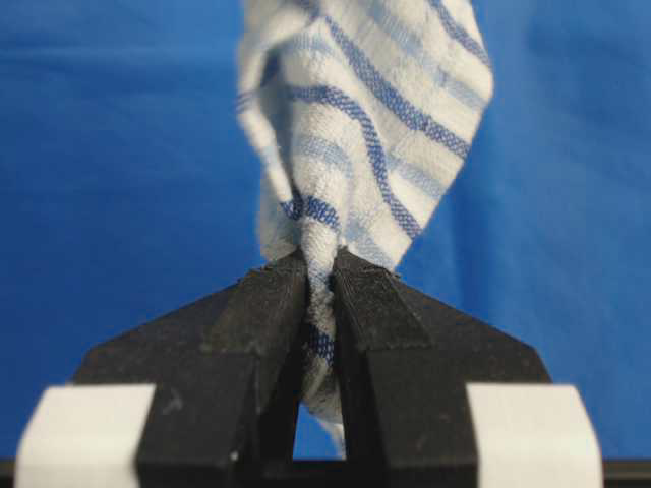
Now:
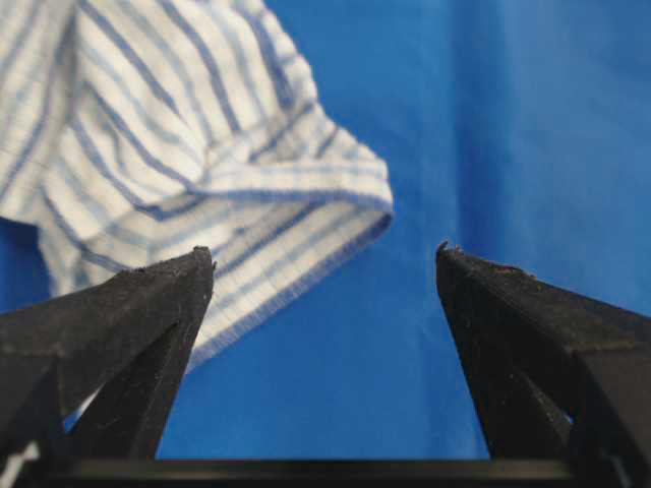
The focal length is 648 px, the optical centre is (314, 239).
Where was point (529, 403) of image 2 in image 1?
on the gripper
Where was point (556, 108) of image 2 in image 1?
[530, 176]
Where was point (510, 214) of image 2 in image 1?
[493, 267]
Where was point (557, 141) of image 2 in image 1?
[532, 204]
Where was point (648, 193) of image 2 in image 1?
[611, 245]
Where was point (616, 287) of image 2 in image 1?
[586, 326]
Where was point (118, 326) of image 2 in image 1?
on the gripper
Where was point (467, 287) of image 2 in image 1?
on the gripper
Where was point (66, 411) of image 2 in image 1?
on the gripper
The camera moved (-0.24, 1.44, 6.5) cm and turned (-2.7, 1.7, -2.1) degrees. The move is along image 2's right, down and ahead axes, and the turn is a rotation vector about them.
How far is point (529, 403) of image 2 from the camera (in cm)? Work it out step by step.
Same point in image 1: it moves with the camera, so can't triangulate
Depth by eye: about 12.6 cm
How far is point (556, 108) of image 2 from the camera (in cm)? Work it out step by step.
Same point in image 1: (530, 176)
Lens distortion: small
Without the rotation = (530, 176) rotated by (2.7, -1.7, 2.1) degrees = (513, 153)
Disparity in y = 153 - 108 = 45 px
Pixels from centre = 153 - 239 = -86 px
Depth = (focal length * move down - pixels from centre * move ahead) / disparity = (648 * 1.44 - (-86) * 6.5) / 45 = (933.12 - (-559)) / 45 = 1492.12 / 45 = 33.2 cm
